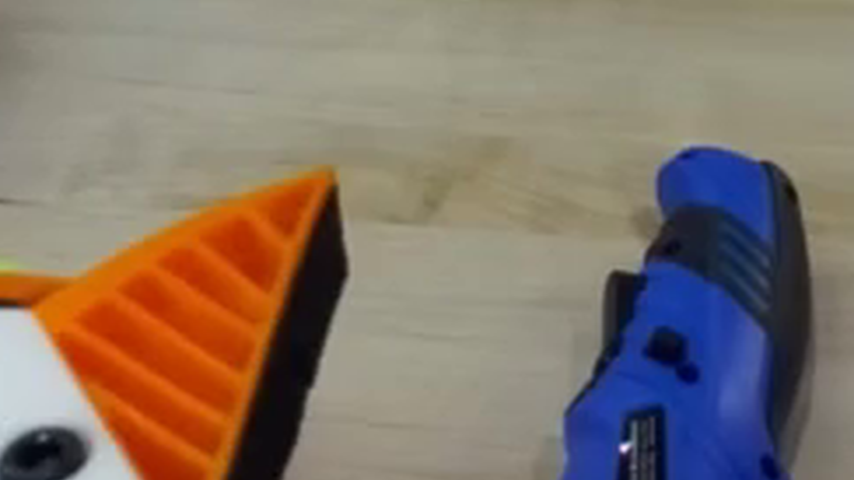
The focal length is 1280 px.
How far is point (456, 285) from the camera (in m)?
0.39
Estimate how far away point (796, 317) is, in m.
0.34
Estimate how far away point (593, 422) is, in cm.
30.3
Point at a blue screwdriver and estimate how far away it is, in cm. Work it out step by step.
Pixel: (680, 422)
Edge pixels: (563, 422), (788, 475)
Apparent size = √((788 − 563)² + (475 − 422)²) = 231 px
True size ≈ 5.5 cm
Distance from the camera = focal length × true size ÷ apparent size = 1280 × 5.5 ÷ 231 = 30.5 cm
